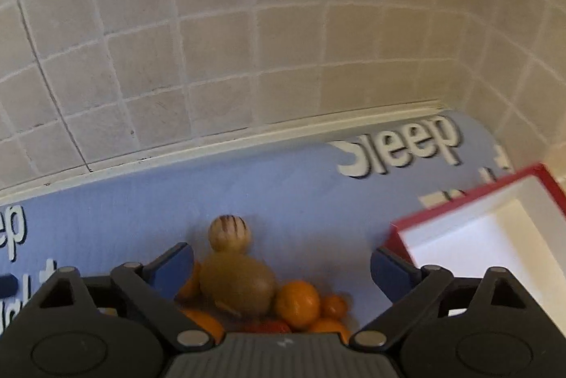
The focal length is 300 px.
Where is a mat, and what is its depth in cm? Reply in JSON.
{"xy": [160, 206], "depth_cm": 31.2}
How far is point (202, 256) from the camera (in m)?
0.280
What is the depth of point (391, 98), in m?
0.397
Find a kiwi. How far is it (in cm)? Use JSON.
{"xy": [237, 283], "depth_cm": 22.4}
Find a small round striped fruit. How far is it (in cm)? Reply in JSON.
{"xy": [229, 233], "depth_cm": 26.4}
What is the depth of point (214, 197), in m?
0.323
